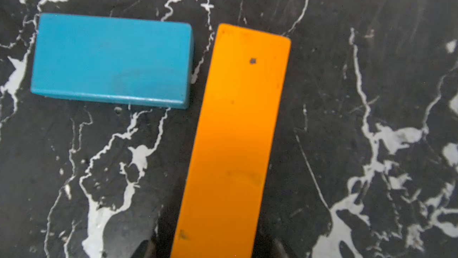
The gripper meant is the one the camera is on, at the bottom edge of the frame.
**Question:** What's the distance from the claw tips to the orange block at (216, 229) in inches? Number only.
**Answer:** 0.7

